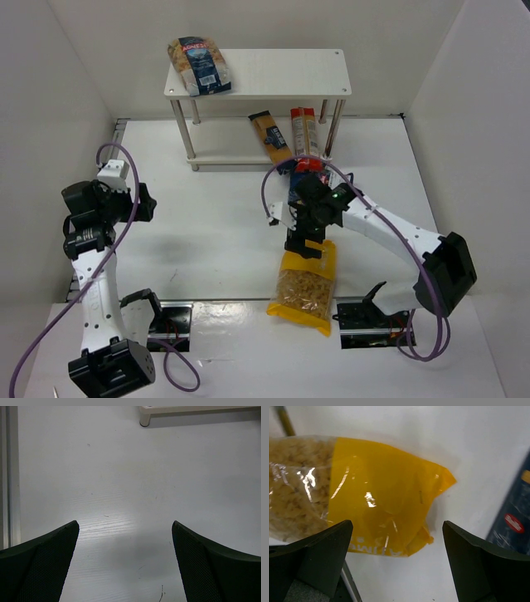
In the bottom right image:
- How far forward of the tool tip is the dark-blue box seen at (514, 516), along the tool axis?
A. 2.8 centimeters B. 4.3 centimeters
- B.
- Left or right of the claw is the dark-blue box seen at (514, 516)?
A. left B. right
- B.
